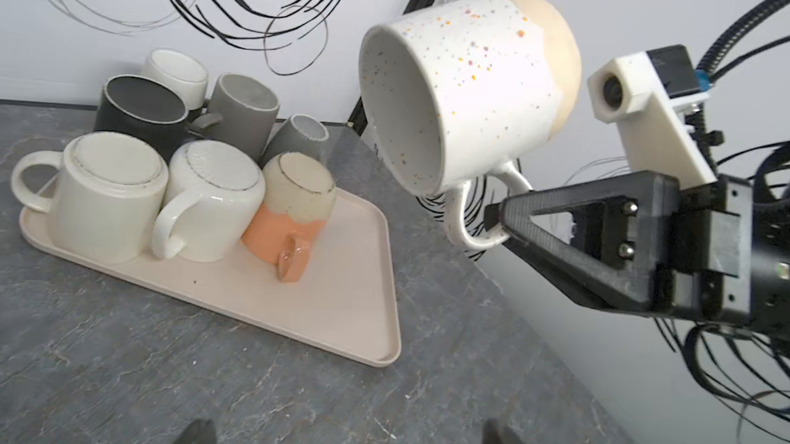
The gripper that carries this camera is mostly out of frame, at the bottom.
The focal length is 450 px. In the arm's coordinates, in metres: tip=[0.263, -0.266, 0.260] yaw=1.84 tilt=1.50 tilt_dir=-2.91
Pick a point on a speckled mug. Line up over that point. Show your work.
Speckled mug: at (474, 68)
Where the gripper would land: below the image
Gap right in the image ≈ 0.040 m
Gap up in the image ≈ 0.147 m
Image right, in the arm's axes = (cos(yaw), sin(yaw)) = (cos(1.84), sin(1.84)) = (-0.266, 0.964)
Image up, in the arm's axes = (-sin(yaw), cos(yaw)) = (-0.964, -0.266)
Move = gap right * image right + gap up * image up = 0.040 * (-0.266, 0.964) + 0.147 * (-0.964, -0.266) = (-0.152, -0.001) m
Target = tip + move = (0.263, -0.266) + (-0.152, -0.001) = (0.111, -0.267) m
Distance to move = sqrt((-0.152)^2 + (-0.001)^2) = 0.152 m
Already lined up (within 0.02 m)? 0.152 >= 0.02, so no
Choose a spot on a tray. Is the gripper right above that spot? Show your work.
Tray: at (336, 311)
Where the gripper would land: below the image
Gap right in the image ≈ 0.120 m
Gap up in the image ≈ 0.296 m
Image right, in the arm's axes = (cos(yaw), sin(yaw)) = (cos(1.84), sin(1.84)) = (-0.266, 0.964)
Image up, in the arm's axes = (-sin(yaw), cos(yaw)) = (-0.964, -0.266)
Move = gap right * image right + gap up * image up = 0.120 * (-0.266, 0.964) + 0.296 * (-0.964, -0.266) = (-0.317, 0.037) m
Target = tip + move = (0.263, -0.266) + (-0.317, 0.037) = (-0.054, -0.229) m
Distance to move = sqrt((-0.317)^2 + 0.037^2) = 0.319 m
Lined up (within 0.02 m)? 0.319 >= 0.02, so no
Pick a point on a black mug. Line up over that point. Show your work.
Black mug: at (142, 109)
Where the gripper would land: below the image
Gap right in the image ≈ -0.137 m
Gap up in the image ≈ 0.350 m
Image right, in the arm's axes = (cos(yaw), sin(yaw)) = (cos(1.84), sin(1.84)) = (-0.266, 0.964)
Image up, in the arm's axes = (-sin(yaw), cos(yaw)) = (-0.964, -0.266)
Move = gap right * image right + gap up * image up = -0.137 * (-0.266, 0.964) + 0.350 * (-0.964, -0.266) = (-0.301, -0.225) m
Target = tip + move = (0.263, -0.266) + (-0.301, -0.225) = (-0.038, -0.491) m
Distance to move = sqrt((-0.301)^2 + (-0.225)^2) = 0.376 m
Already lined up (within 0.02 m)? 0.376 >= 0.02, so no
